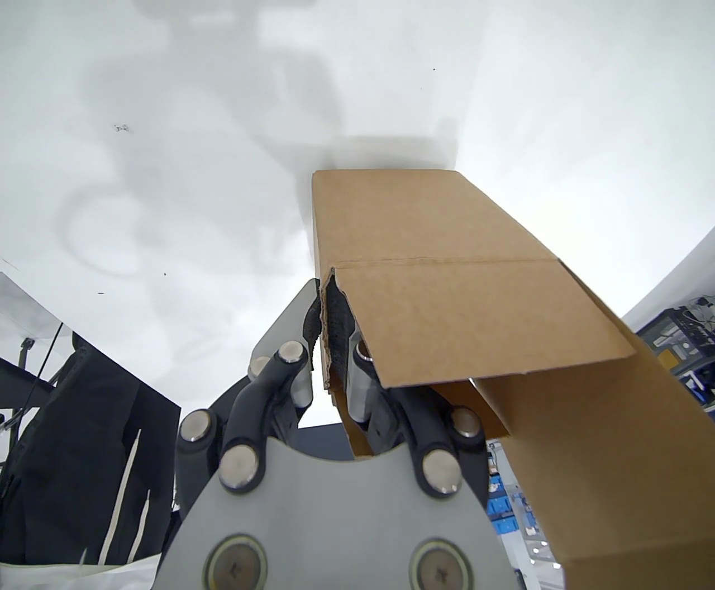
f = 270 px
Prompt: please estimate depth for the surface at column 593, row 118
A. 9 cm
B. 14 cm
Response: B.

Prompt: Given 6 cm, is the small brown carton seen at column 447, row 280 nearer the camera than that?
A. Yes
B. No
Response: B.

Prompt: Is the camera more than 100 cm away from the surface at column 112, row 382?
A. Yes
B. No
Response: B.

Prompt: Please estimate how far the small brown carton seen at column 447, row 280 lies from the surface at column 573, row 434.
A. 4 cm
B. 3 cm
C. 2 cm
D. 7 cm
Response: D.

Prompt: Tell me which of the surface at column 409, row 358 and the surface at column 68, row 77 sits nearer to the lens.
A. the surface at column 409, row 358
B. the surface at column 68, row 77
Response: A.

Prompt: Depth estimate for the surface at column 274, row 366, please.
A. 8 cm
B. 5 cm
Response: A.

